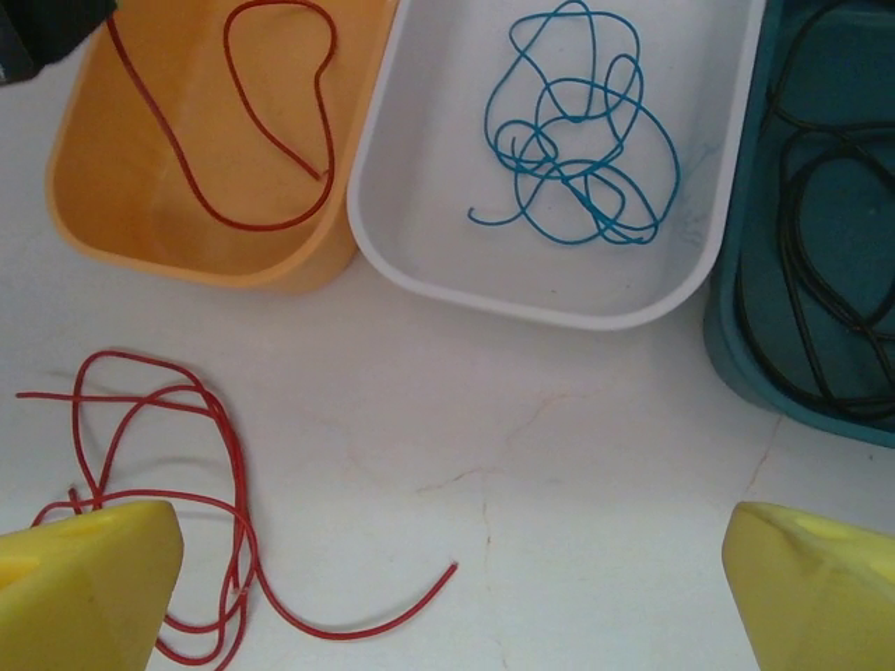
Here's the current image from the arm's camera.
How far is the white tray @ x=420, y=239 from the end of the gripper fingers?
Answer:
0.233 meters
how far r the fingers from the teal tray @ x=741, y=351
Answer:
0.167 meters
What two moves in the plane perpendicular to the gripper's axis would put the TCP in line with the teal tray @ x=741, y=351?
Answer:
0.113 meters to the right, 0.029 meters down
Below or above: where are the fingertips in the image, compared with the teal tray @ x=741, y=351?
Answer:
below
